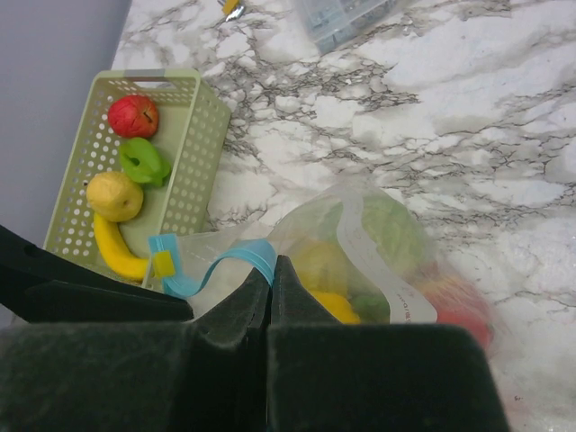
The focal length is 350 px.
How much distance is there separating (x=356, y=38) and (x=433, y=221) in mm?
248

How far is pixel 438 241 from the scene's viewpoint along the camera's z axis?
355 mm

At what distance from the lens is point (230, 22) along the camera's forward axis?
532mm

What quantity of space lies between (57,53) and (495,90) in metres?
0.682

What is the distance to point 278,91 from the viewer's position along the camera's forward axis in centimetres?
47.1

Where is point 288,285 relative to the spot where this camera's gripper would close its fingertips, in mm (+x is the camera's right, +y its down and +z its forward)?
(5, 1, -41)

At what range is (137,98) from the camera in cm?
51.4

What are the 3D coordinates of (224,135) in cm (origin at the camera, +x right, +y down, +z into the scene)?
(-9.2, -11.5, 49.3)

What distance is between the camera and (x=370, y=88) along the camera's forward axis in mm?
416

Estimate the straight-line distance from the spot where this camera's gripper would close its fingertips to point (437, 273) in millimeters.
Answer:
236

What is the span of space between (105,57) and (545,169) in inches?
29.34

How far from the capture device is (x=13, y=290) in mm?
158

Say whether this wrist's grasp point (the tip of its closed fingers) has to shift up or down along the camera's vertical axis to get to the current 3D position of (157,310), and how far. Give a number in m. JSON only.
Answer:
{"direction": "down", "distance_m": 0.029}

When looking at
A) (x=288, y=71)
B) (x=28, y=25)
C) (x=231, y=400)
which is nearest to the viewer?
(x=231, y=400)

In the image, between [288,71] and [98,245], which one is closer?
[288,71]

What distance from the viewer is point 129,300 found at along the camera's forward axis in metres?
0.177

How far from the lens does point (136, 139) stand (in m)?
0.507

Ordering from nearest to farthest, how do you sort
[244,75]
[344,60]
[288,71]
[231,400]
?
[231,400] → [344,60] → [288,71] → [244,75]

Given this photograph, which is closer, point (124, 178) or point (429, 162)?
point (429, 162)

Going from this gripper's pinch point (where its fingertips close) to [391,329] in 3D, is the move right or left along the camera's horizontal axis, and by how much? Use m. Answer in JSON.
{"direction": "right", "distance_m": 0.016}

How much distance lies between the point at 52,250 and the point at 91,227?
63mm

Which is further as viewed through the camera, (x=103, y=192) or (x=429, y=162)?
(x=103, y=192)

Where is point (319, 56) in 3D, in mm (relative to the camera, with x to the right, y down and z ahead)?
(38, -208, 454)

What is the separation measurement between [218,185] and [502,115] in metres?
0.344

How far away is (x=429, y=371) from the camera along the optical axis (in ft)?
0.102

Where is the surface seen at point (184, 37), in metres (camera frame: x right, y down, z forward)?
(-0.171, -0.293, 0.569)

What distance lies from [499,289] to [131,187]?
464mm
